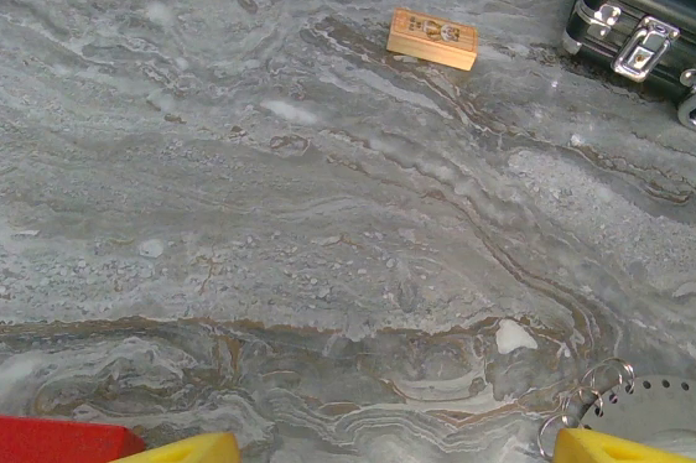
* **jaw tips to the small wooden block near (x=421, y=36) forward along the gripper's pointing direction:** 28.9 cm
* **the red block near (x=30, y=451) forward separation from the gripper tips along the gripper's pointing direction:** 4.4 cm
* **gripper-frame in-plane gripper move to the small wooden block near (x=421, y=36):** Right: 1.8 cm, up: 7.7 cm
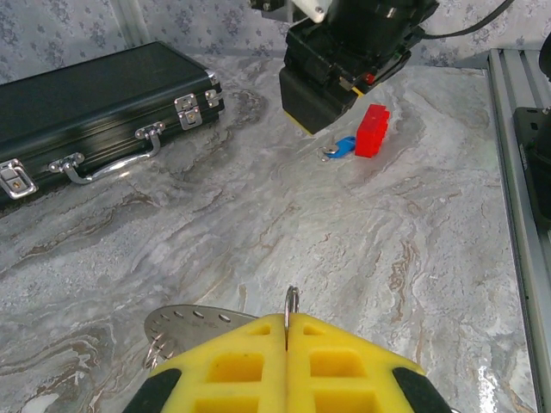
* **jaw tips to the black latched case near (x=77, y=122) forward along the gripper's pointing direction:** 28.6 cm
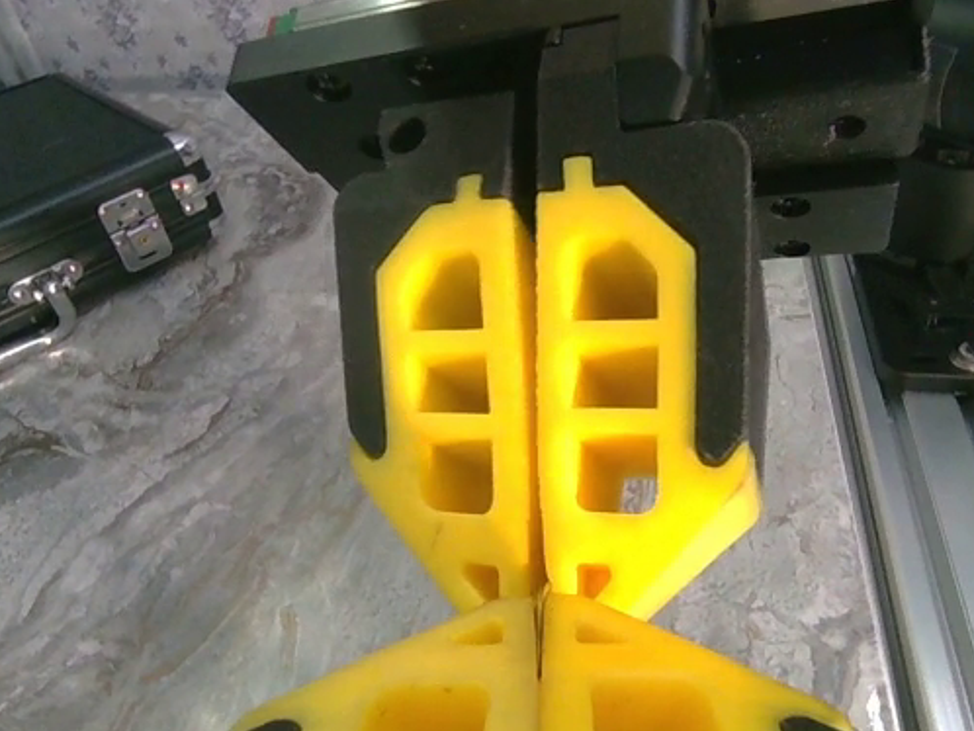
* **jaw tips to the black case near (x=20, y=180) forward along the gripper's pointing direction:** 32.5 cm
